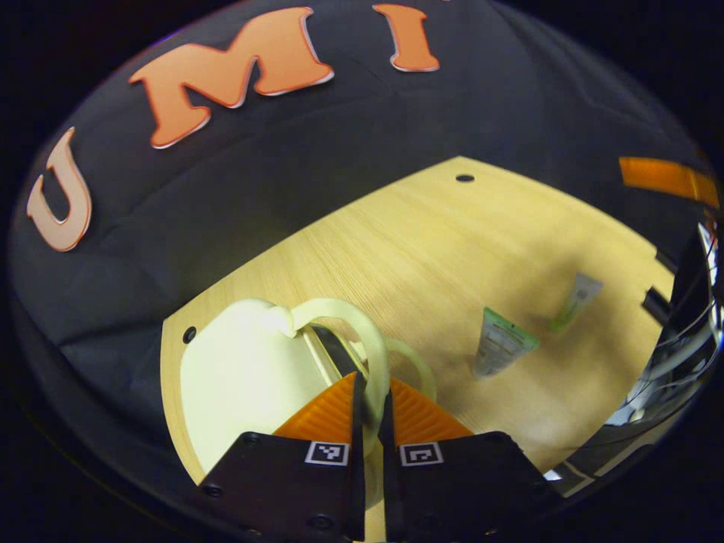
Point column 320, row 424 and point column 547, row 164 differ in depth, and the closer of them is point column 320, row 424.
From where the picture was taken, point column 415, row 108 is about 37.8cm away.
The distance from the camera to point column 524, row 143 comes out to 44.5cm.
The difference in camera distance, point column 554, row 378 minus point column 290, row 442, is 11.8cm.
The segment joining point column 311, row 434 and point column 320, row 424 has a length of 0.8cm.
